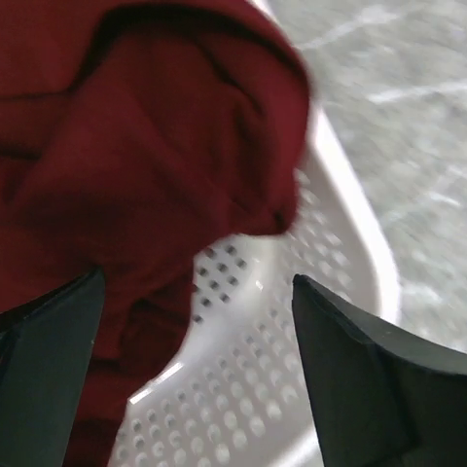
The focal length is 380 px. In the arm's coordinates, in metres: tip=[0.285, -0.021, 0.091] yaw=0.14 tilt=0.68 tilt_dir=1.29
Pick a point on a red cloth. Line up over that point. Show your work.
Red cloth: at (64, 151)
Where the gripper would land: (161, 232)
Error right in the picture ≈ -0.042 m
Error up in the picture ≈ 0.051 m
Picture right, in the arm's axes = (cos(yaw), sin(yaw)) = (cos(0.14), sin(0.14)) = (0.990, 0.140)
Picture up, in the arm's axes = (-sin(yaw), cos(yaw)) = (-0.140, 0.990)
Move = error right * picture right + error up * picture up = -0.042 * (0.990, 0.140) + 0.051 * (-0.140, 0.990) = (-0.049, 0.045) m
Goal = tip + move = (0.285, -0.021) + (-0.049, 0.045) = (0.236, 0.024) m
Length of the move = sqrt((-0.049)^2 + 0.045^2) = 0.067 m
Lined up already (within 0.02 m)? 0.067 >= 0.02, so no
